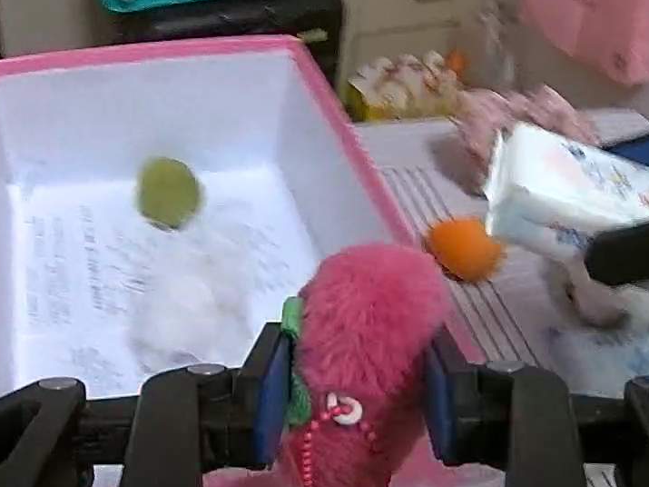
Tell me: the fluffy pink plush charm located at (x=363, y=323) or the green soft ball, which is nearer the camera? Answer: The fluffy pink plush charm.
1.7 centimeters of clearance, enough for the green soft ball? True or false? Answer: False.
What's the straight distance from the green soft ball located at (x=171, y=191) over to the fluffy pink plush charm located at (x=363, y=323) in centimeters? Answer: 30.9 centimeters.
